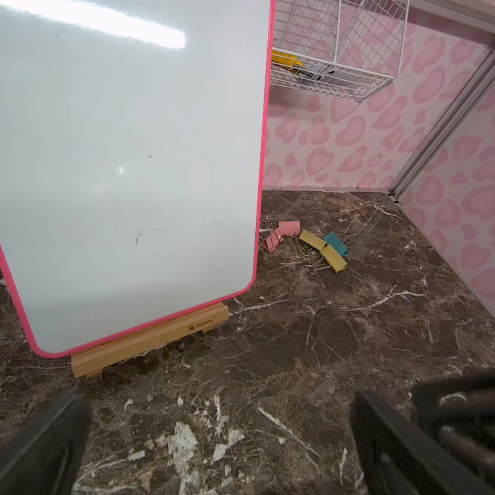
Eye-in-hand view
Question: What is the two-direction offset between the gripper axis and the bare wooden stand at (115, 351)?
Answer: 11.6 cm left; 14.7 cm down.

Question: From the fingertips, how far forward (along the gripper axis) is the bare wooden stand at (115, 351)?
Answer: Roughly 16.2 cm.

